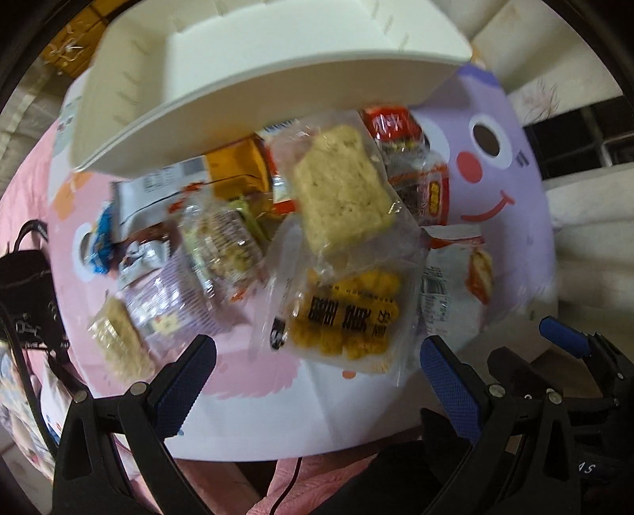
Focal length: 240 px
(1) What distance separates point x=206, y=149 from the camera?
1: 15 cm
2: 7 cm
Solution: 1
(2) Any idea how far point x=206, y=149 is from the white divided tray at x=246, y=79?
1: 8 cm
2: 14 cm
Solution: 1
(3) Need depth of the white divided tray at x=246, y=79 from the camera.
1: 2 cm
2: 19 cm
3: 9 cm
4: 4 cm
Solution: 3
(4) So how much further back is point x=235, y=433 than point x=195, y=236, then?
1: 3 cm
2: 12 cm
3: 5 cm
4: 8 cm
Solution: 1
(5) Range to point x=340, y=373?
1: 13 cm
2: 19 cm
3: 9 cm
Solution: 2
